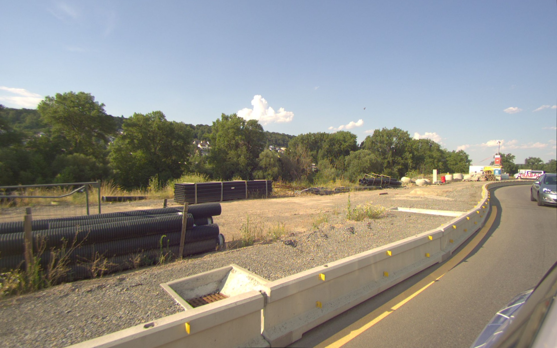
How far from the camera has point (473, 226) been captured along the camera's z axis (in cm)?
701

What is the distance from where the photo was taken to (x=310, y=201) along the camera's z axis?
15973 millimetres

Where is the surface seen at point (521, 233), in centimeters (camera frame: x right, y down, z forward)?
(596, 146, 697)

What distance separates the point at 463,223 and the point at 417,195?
1199cm

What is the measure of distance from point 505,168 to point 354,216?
230 ft

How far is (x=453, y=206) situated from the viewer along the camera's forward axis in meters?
11.9

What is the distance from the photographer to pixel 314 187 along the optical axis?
80.0 ft

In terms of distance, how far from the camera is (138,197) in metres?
16.8

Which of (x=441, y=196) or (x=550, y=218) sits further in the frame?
(x=441, y=196)

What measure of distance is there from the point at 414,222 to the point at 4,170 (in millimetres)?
97525

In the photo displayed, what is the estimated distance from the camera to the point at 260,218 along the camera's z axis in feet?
33.1

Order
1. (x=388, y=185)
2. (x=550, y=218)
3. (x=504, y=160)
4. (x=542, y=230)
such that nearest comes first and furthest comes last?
1. (x=542, y=230)
2. (x=550, y=218)
3. (x=388, y=185)
4. (x=504, y=160)

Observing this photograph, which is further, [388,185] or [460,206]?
[388,185]

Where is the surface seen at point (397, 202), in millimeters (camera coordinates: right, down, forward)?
(5728, 1448, 13443)

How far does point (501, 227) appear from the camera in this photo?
763 centimetres

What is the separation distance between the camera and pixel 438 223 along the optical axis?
7896 mm

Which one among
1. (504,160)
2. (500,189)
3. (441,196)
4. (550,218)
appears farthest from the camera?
(504,160)

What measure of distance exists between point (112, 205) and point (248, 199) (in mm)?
6774

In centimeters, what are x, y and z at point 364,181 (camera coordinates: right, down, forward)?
(939, 114, 3002)

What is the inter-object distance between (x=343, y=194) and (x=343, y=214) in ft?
37.1

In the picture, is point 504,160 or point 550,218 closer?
point 550,218

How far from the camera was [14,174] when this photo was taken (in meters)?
77.9

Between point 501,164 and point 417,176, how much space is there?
39609mm
